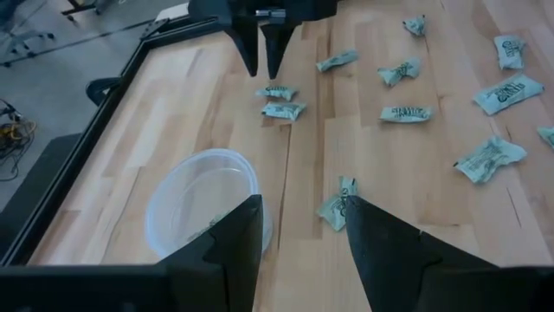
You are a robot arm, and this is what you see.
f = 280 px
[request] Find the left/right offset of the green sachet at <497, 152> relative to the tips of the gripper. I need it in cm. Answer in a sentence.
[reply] To be in line with the green sachet at <497, 152>, the fingertips should slide 19.5 cm to the right.
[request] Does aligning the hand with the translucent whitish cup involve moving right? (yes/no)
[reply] no
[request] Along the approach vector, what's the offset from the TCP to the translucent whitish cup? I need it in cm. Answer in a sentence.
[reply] Moving straight along its axis, the tool tip reaches the level of the translucent whitish cup after 16.0 cm.
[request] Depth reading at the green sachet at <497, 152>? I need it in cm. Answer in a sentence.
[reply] The distance between the camera and the green sachet at <497, 152> comes out to 26.2 cm.
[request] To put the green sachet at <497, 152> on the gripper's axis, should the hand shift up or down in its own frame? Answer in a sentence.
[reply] In the tool frame, the vertical direction toward the green sachet at <497, 152> is down.
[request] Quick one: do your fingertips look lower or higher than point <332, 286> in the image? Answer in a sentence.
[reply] In the image, the fingertips appear higher than point <332, 286>.
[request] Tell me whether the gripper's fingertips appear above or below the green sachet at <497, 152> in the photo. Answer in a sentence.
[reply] In the photo, the gripper's fingertips are below the green sachet at <497, 152>.
